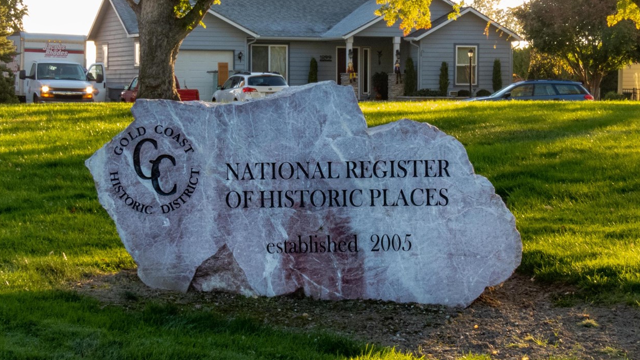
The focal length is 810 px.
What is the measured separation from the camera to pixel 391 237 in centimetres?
629

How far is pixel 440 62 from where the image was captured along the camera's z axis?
114ft

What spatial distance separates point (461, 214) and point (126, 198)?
103 inches

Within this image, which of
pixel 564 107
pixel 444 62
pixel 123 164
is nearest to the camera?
pixel 123 164

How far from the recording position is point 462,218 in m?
6.27

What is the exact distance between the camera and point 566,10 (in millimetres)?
37459

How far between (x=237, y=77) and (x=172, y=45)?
10718 millimetres

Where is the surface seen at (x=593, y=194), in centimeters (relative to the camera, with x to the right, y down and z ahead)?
(301, 16, 885)

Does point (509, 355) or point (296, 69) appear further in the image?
point (296, 69)

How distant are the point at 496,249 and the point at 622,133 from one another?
6.62m

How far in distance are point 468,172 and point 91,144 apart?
6868 millimetres

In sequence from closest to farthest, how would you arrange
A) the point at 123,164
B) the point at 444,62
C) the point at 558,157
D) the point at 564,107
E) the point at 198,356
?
the point at 198,356, the point at 123,164, the point at 558,157, the point at 564,107, the point at 444,62

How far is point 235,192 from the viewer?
20.6 ft

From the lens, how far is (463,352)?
5.27 meters

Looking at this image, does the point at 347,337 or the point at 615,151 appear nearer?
the point at 347,337

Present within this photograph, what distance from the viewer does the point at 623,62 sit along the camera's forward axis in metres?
37.9

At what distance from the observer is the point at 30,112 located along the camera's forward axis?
1530 cm

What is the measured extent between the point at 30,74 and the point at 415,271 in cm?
2635

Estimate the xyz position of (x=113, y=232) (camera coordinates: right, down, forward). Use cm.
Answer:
(-206, 52, 809)

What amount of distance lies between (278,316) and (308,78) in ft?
96.7

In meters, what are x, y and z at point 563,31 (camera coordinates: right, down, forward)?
(11.38, -6.96, 37.54)

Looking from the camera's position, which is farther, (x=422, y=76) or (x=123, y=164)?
(x=422, y=76)

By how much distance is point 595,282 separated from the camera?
6408mm
